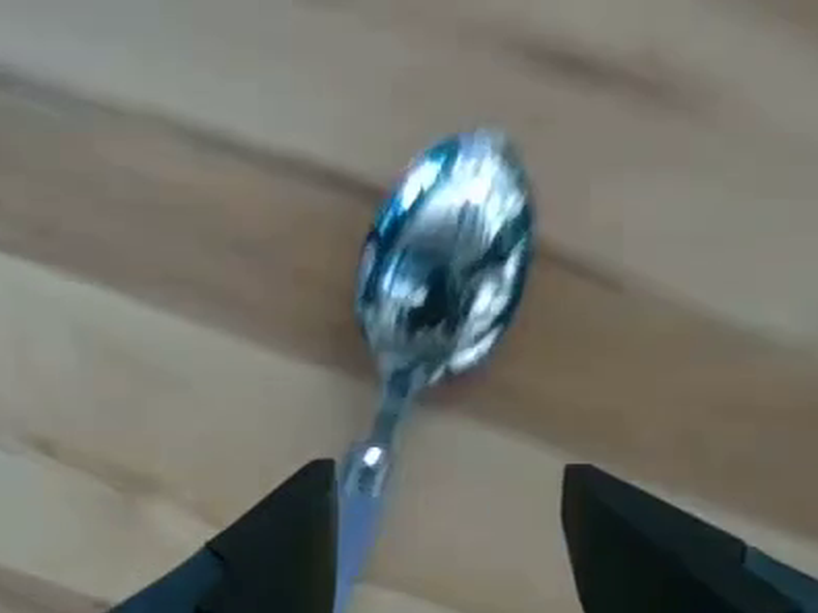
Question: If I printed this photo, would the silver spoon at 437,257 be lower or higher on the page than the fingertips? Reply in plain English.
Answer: In the photo, the silver spoon at 437,257 appears higher than the fingertips.

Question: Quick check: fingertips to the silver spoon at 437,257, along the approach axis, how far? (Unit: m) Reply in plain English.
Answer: Looking down the gripper's axis, the fingertips are behind the silver spoon at 437,257 by 0.038 meters.

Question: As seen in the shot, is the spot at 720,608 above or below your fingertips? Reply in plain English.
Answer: The spot at 720,608 appears below the fingertips in the shot.

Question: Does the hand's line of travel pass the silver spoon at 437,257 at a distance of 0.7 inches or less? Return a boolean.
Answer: false

